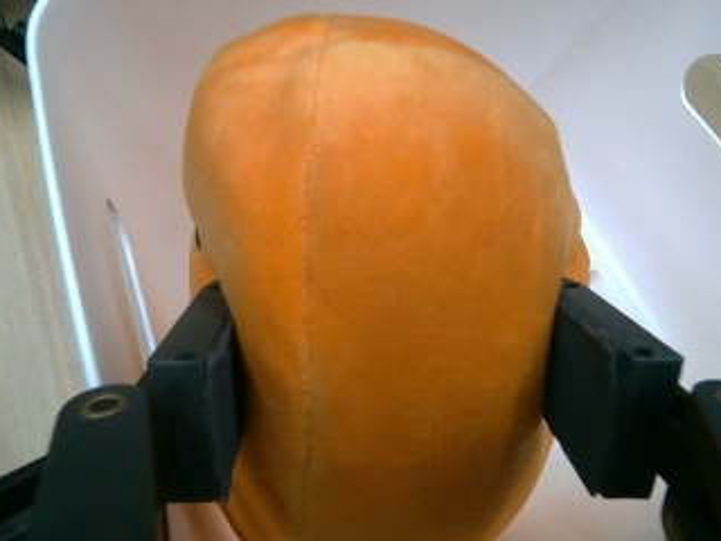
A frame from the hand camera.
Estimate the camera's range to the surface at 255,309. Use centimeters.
about 7.5cm
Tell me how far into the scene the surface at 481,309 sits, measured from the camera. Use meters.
about 0.079m
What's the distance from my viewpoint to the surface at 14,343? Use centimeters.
about 22.4cm
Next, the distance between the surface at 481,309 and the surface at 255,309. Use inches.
about 1.4in
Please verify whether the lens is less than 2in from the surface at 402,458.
no
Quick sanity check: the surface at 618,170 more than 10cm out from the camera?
yes
